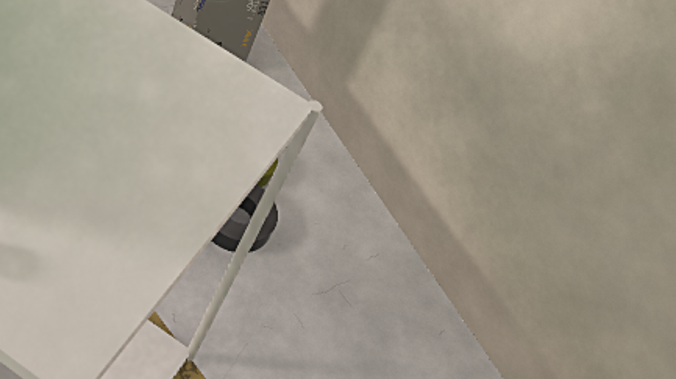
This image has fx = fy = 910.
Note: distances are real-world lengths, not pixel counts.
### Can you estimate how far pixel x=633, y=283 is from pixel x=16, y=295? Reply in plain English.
About 58.8 cm, straight-line.

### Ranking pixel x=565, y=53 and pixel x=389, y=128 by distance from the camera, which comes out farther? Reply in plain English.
Pixel x=389, y=128 is more distant.

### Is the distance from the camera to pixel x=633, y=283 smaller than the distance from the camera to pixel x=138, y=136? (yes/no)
no

